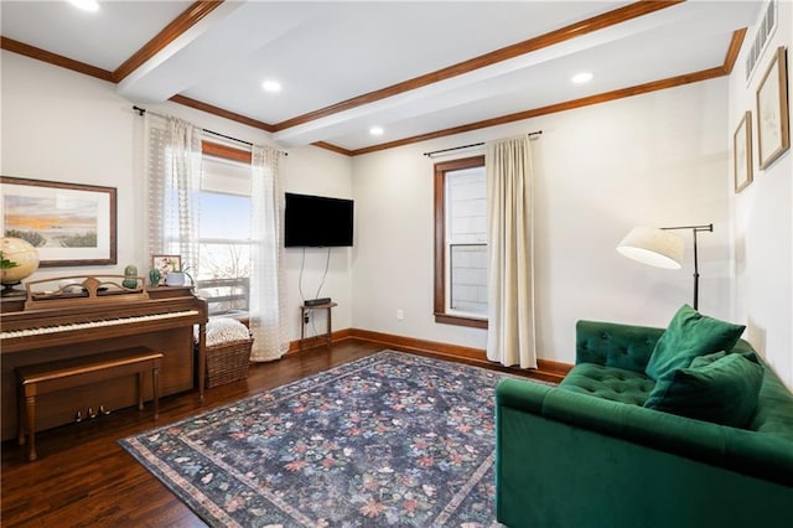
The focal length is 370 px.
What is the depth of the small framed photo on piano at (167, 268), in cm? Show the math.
Edges: (150, 270), (182, 270)
Actual size ≈ 28.6 cm
Size in pixels = 182 − 150 = 32 px
Depth = focal length × actual size ÷ size in pixels = 370 × 28.6 ÷ 32 = 330.7 cm
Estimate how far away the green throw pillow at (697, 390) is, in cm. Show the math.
Edges: (644, 403), (758, 403)
Actual size ≈ 37.5 cm
Size in pixels = 758 − 644 = 114 px
Depth = focal length × actual size ÷ size in pixels = 370 × 37.5 ÷ 114 = 121.7 cm
